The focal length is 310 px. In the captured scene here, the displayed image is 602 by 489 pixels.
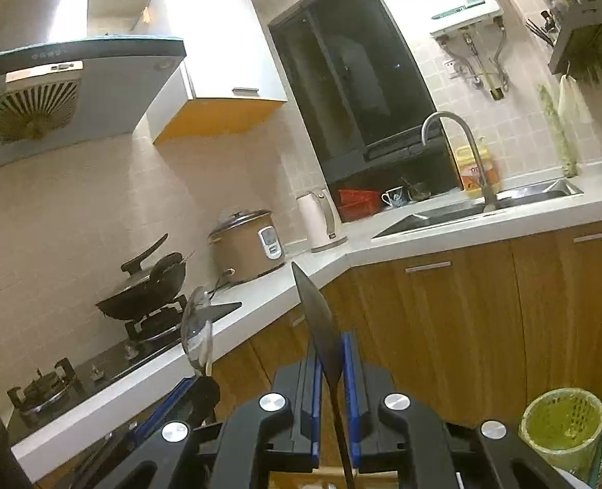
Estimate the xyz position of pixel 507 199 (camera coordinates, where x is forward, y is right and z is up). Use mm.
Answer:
(934, 730, 175)

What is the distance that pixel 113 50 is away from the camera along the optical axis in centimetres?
61.8

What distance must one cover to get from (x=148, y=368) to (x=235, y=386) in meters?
0.205

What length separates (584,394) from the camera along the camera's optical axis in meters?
0.554

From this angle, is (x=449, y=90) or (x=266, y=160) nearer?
(x=449, y=90)

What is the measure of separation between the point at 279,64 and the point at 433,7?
91.1cm

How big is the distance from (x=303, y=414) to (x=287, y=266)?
3.755 feet

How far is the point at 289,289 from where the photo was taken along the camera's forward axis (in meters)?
0.804

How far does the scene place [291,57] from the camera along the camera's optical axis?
5.387 ft

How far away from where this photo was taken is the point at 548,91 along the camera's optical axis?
33.32 inches

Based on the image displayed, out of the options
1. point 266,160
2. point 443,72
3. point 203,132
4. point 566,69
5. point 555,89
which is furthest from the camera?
point 266,160

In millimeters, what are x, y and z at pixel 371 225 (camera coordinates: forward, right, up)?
(1331, 304, 84)

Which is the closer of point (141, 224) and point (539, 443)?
point (539, 443)

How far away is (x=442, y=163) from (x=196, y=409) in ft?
4.730

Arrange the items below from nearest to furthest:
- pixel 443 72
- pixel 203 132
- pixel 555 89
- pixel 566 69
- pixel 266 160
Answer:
pixel 566 69, pixel 555 89, pixel 443 72, pixel 203 132, pixel 266 160

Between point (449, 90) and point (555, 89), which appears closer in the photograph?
point (555, 89)

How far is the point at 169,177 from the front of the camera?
124.3 centimetres

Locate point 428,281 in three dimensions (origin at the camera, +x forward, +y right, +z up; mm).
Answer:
(860, 373, -105)

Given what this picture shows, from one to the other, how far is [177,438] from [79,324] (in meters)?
1.102

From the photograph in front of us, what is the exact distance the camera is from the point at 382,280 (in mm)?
959

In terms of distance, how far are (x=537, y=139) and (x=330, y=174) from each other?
42.49 inches

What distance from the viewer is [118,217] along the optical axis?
1.052m

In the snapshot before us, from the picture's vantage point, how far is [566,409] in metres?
0.607
